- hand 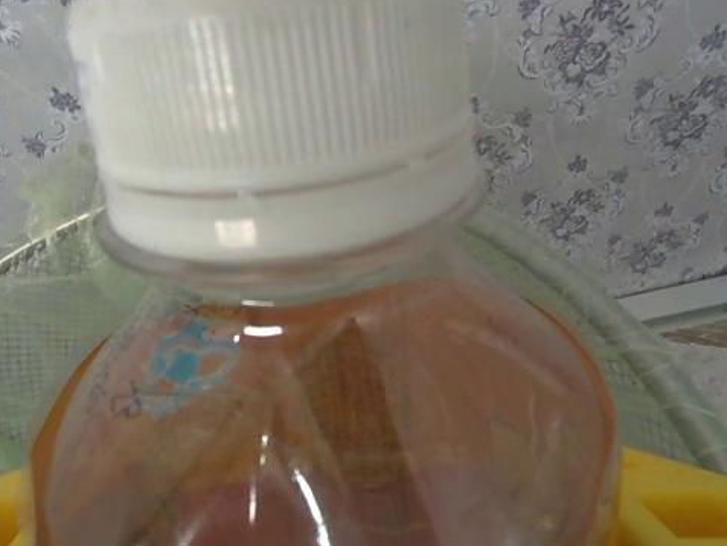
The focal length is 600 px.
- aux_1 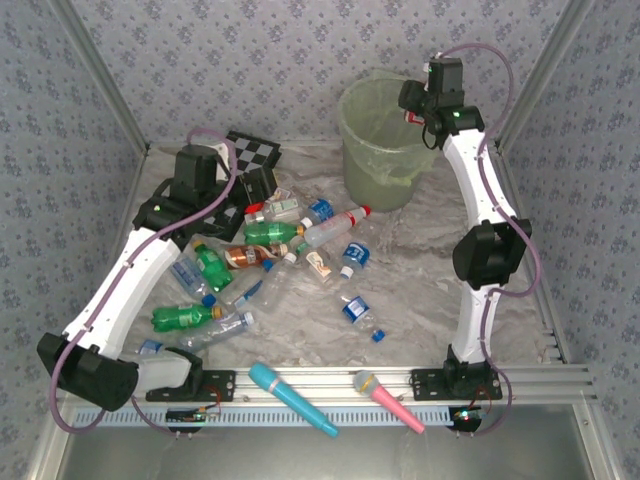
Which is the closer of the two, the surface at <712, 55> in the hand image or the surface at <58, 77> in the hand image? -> surface at <58, 77> in the hand image
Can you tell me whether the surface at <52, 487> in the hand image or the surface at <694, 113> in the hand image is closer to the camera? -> surface at <52, 487> in the hand image
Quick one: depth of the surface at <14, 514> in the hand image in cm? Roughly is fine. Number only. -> 7
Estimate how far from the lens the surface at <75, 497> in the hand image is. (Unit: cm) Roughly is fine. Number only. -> 7
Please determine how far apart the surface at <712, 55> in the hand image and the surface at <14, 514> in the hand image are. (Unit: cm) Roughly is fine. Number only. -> 33
